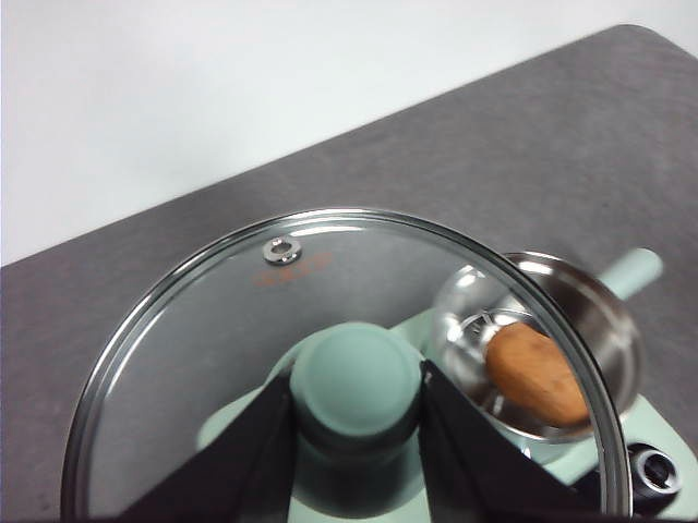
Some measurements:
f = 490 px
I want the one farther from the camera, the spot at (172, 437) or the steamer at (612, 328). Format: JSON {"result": "steamer at (612, 328)"}
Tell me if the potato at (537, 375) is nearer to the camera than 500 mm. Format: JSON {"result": true}
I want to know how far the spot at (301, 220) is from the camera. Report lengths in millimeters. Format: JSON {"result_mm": 177}
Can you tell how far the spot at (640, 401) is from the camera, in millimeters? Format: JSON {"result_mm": 439}
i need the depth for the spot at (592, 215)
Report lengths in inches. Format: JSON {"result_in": 24.7}
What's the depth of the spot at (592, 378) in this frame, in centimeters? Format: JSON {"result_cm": 15.6}
